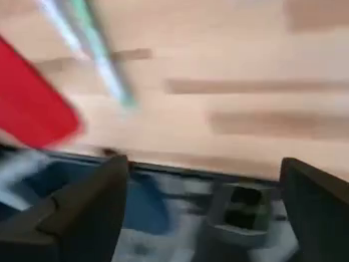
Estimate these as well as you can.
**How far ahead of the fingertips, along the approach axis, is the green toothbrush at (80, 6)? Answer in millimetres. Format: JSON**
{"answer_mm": 149}

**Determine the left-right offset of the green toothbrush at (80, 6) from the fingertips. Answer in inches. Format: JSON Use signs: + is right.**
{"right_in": -3.1}

